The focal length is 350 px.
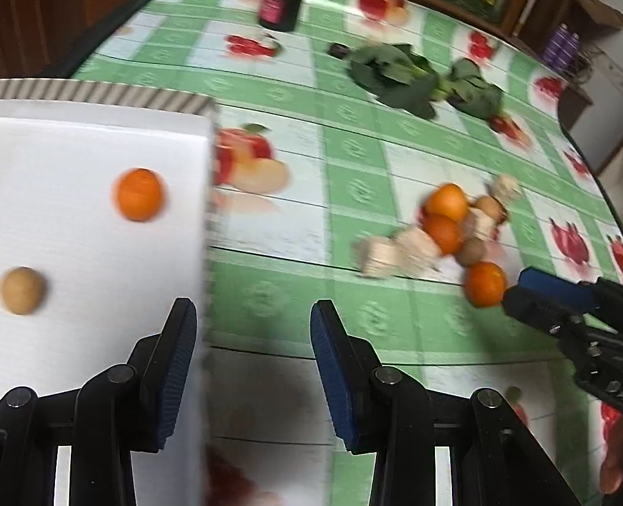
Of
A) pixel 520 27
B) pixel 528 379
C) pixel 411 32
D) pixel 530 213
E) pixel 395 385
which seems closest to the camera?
pixel 395 385

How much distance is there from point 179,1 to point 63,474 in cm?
55.8

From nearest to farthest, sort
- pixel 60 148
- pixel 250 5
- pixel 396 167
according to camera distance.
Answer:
pixel 60 148, pixel 396 167, pixel 250 5

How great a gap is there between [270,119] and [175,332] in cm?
22.5

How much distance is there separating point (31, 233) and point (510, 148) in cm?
51.1

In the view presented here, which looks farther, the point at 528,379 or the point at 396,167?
the point at 396,167

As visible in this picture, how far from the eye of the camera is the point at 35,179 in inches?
6.63

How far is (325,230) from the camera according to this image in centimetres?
23.0

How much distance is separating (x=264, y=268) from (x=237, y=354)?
0.055 m

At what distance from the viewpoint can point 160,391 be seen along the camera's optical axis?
7.4cm

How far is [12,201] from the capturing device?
155mm

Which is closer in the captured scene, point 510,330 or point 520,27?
point 510,330

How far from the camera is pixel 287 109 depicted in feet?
0.955

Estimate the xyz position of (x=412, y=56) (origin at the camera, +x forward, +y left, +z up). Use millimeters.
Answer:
(379, -137, 240)

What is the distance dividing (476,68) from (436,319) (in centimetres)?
39.4

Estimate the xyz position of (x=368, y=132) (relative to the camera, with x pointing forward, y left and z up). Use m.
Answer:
(0.306, -0.056, 0.109)

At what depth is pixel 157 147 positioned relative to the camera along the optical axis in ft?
0.714

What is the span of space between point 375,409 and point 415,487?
0.080 ft

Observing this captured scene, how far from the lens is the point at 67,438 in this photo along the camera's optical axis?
0.057 meters

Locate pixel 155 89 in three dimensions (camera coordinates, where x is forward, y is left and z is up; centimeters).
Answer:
(20.1, 10.3, 11.1)

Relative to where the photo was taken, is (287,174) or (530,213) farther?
(530,213)

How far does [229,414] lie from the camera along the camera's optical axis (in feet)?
0.497

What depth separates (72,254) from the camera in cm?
15.8
